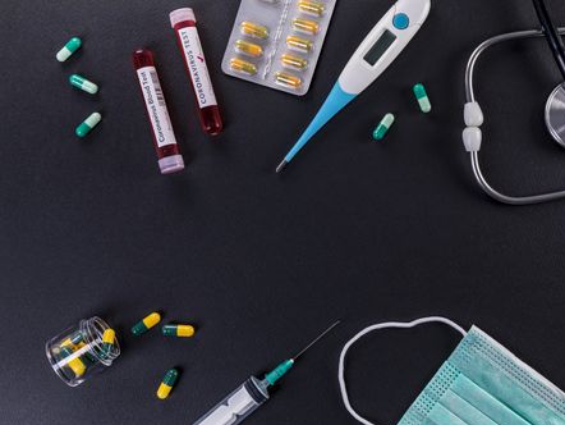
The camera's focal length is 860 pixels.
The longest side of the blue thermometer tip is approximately 6 cm.
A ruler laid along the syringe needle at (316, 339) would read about 4 cm.
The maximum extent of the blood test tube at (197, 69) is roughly 8 cm.
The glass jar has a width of 3 cm.
